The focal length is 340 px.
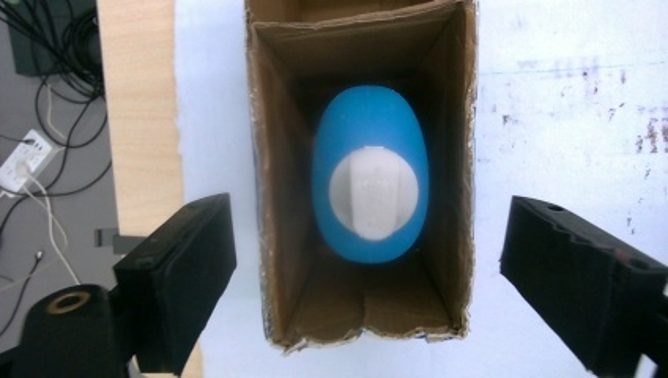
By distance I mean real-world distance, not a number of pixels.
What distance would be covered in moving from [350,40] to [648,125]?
0.292 meters

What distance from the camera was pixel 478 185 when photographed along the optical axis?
312 millimetres

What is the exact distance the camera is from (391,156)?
0.124m

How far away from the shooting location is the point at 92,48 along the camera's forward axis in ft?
3.317

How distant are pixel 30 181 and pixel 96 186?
22.6cm

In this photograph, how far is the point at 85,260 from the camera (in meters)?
1.105

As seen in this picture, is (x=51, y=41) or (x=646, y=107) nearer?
(x=646, y=107)

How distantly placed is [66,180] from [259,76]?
123.7cm

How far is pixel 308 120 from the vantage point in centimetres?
28.0

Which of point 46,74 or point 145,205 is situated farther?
point 46,74

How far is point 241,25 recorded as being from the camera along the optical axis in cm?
32.1

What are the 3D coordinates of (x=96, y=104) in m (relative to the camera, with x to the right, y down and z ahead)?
(-0.736, -0.263, 1.051)

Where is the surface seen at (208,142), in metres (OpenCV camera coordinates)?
(-0.122, -0.046, 0.333)

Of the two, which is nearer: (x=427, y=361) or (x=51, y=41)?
(x=427, y=361)

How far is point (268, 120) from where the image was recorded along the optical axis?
0.548 ft

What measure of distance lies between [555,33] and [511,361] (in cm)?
30.4

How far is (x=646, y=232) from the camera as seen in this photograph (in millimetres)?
305

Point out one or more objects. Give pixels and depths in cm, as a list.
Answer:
- box (276,205): 16.9 cm
